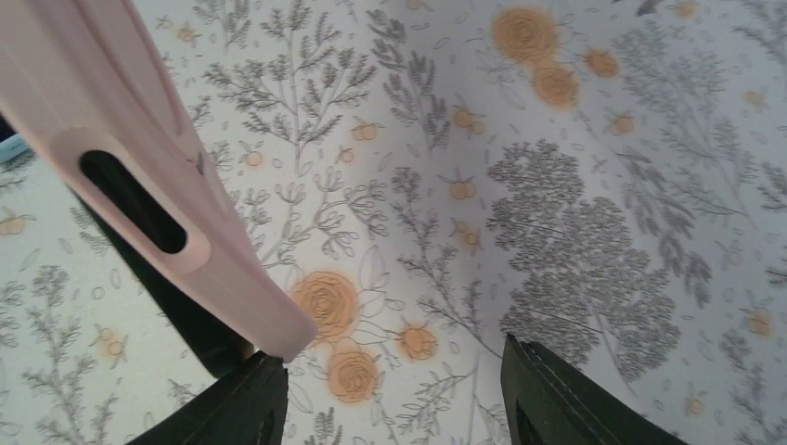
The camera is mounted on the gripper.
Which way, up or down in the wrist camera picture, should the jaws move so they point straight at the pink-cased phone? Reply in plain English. Up from the camera's view.
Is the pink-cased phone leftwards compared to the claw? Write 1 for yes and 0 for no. 1
